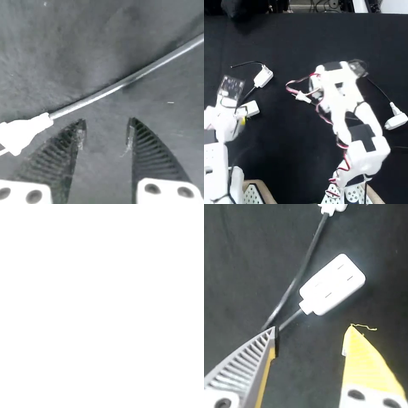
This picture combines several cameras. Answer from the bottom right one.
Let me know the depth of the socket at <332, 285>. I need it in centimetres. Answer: 15.9 centimetres
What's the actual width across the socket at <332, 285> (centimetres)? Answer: 3.2 centimetres
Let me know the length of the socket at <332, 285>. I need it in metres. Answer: 0.058 metres
